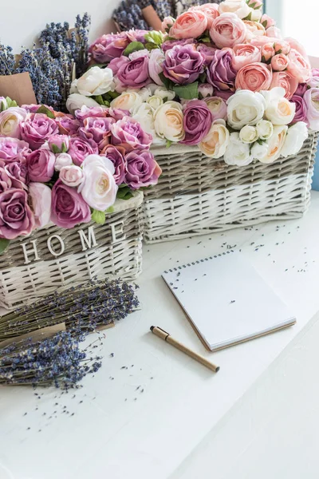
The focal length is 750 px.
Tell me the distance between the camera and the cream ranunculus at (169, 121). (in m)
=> Roughly 1.28 m
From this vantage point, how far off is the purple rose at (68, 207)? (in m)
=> Roughly 1.16 m
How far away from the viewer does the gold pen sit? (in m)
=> Roughly 1.20 m
